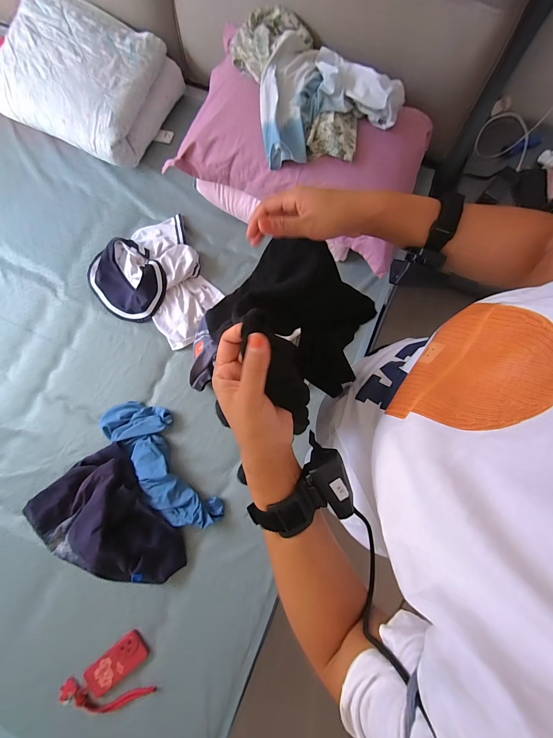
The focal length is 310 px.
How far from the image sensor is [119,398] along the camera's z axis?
0.964m

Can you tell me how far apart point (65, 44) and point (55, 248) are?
60.4 cm

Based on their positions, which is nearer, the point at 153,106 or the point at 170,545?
the point at 170,545

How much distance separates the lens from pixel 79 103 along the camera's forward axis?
0.929 metres

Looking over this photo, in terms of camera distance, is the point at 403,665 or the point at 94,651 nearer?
the point at 403,665

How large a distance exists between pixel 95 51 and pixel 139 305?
30.92 inches

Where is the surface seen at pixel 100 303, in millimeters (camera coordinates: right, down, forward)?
(-587, -221, 1012)

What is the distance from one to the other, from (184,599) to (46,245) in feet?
4.011

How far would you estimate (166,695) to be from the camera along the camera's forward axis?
2.703 ft

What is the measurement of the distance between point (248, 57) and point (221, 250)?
19.72 inches

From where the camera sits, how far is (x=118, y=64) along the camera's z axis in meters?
0.937

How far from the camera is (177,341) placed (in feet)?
3.233

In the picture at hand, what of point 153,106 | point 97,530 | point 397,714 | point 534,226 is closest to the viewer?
point 397,714

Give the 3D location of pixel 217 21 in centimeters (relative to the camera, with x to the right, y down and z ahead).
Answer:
(-18.8, -110.5, 95.1)

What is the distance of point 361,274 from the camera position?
1009 millimetres

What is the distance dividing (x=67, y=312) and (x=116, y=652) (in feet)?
3.301

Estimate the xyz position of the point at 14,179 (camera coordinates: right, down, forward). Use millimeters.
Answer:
(-933, -675, 1070)

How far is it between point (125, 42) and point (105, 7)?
0.725 feet

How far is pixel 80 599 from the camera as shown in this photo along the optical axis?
0.853 meters

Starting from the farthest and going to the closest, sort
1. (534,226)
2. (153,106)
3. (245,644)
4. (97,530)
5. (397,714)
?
(153,106), (245,644), (97,530), (534,226), (397,714)

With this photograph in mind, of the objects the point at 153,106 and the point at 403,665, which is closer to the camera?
the point at 403,665

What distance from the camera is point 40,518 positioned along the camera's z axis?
33.72 inches

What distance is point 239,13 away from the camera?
2.993 ft
